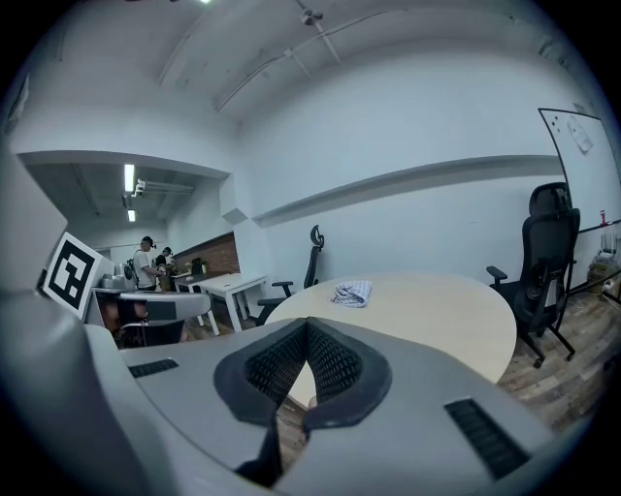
Q: From the camera, how far is point column 429, row 291, in m?
A: ~0.52 m
Q: Compute the depth difference, point column 218, row 197 minus point column 242, row 268. (Unit: m)
A: ~0.35 m
Q: Which lies at the greater depth: point column 208, row 323 or point column 377, row 326?
A: Point column 208, row 323
Q: Estimate how far from the lens point column 277, row 150 is. (Unit: m)
A: ~1.51 m
Q: What's the z-distance of point column 231, row 226 from the camera, in m?
A: ~2.17 m
